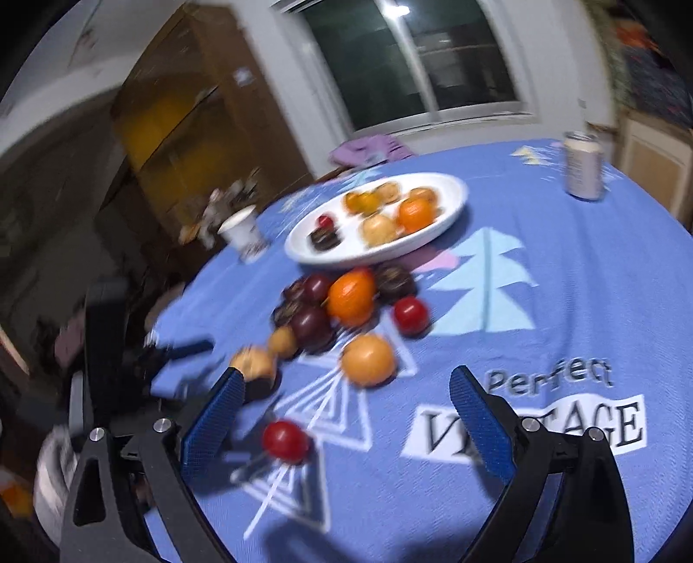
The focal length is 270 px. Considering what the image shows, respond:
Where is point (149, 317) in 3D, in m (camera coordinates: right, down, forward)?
(-1.481, 0.165, 1.579)

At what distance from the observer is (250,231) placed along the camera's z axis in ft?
1.456

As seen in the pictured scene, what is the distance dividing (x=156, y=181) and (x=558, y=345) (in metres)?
2.328

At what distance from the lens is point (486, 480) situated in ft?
0.334

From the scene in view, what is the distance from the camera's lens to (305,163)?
1489 millimetres

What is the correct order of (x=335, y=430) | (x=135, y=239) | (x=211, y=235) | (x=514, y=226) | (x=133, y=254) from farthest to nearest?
(x=135, y=239), (x=133, y=254), (x=211, y=235), (x=514, y=226), (x=335, y=430)

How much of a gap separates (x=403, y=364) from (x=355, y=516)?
11.2 centimetres

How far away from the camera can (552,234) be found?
223mm

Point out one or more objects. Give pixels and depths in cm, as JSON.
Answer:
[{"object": "red tomato", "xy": [285, 441], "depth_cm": 14.5}]

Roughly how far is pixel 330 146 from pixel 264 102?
484mm

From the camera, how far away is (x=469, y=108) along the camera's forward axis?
42.43 inches

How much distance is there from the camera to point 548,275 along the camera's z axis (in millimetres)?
186

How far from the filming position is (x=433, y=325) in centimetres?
20.5

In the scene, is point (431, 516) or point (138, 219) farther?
point (138, 219)

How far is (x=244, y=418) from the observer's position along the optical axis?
19.8 cm

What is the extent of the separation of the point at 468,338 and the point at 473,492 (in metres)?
0.111

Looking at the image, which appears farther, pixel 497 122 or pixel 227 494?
pixel 497 122

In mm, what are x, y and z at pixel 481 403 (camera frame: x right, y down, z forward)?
(48, 39, 82)
